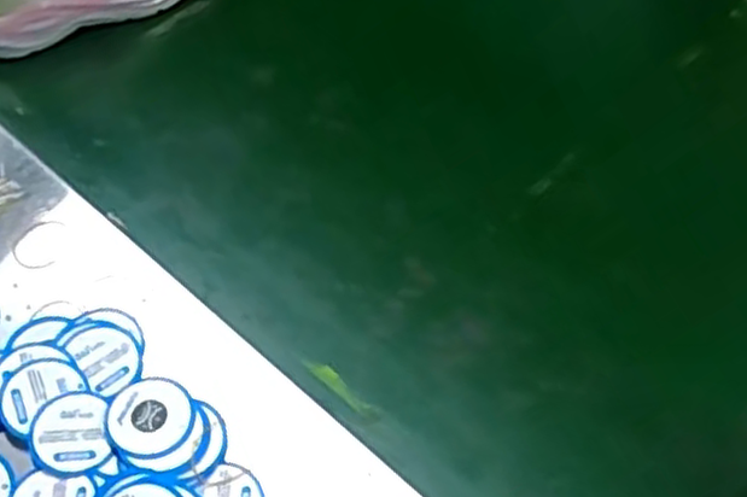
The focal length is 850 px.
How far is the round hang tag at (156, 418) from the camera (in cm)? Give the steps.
Endpoints: (107, 418), (194, 418)
True size ≈ 4.8 cm
Size in the image = 194 − 107 = 87 px
Depth = focal length × true size / size in the image = 850 × 4.8 / 87 = 46.9 cm
